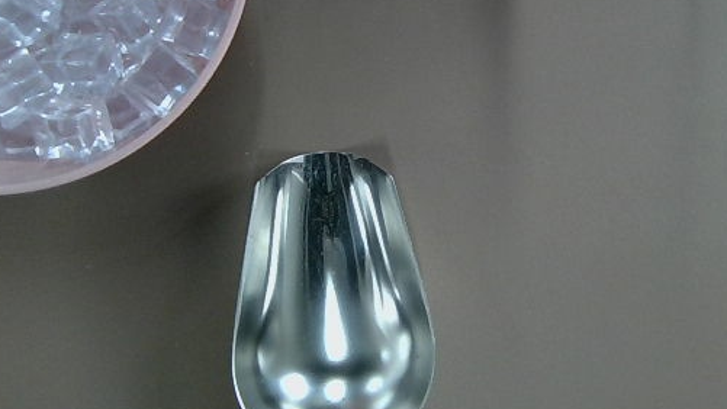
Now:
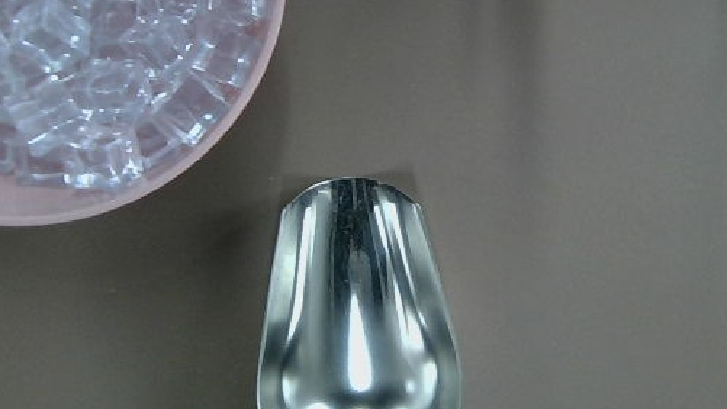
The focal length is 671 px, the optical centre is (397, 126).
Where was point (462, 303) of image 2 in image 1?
[438, 276]
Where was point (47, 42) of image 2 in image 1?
[17, 16]
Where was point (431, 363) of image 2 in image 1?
[406, 333]
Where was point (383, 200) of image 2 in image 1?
[357, 174]
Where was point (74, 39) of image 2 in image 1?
[45, 14]
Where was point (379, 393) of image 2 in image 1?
[354, 363]
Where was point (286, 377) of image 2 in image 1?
[262, 349]
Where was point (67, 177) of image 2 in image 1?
[38, 149]
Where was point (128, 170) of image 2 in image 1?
[99, 142]
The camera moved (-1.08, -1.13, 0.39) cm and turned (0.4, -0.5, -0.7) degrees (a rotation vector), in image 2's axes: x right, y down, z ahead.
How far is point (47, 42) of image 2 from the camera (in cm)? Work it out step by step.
Same point in image 1: (17, 16)
Lens distortion: small
Without the rotation = (17, 16) rotated by (-0.4, 0.5, 0.7) degrees = (26, 17)
Disparity in y = 17 - 42 = -25 px
Pixels from centre = 17 - 126 = -109 px
Depth = (focal length * move down - pixels from centre * move ahead) / disparity = (671 * (-1.13) - (-109) * 0.39) / (-25) = (-758.23 - (-42.51)) / (-25) = -715.72 / (-25) = 28.6 cm
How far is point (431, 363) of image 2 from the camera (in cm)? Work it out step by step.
Same point in image 1: (406, 333)
Lens distortion: small
Without the rotation = (406, 333) rotated by (-0.4, 0.5, 0.7) degrees = (409, 338)
Disparity in y = 338 - 363 = -25 px
Pixels from centre = 338 - 126 = 212 px
Depth = (focal length * move down - pixels from centre * move ahead) / disparity = (671 * (-1.13) - 212 * 0.39) / (-25) = (-758.23 - 82.68) / (-25) = -840.91 / (-25) = 33.6 cm
